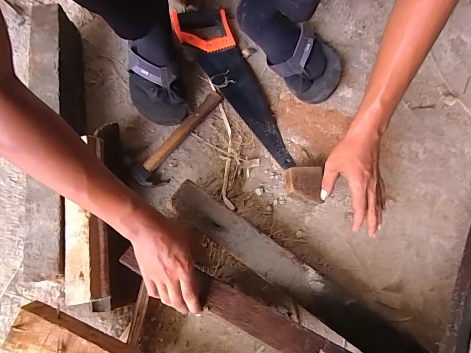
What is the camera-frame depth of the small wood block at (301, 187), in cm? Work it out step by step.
Edges: (285, 184), (321, 184)
True size across the line of sight: about 6.5 cm
Apparent size = 321 - 285 = 36 px
Focal length: about 290 px
Depth = focal length * true size / apparent size = 290 * 6.5 / 36 = 52.4 cm
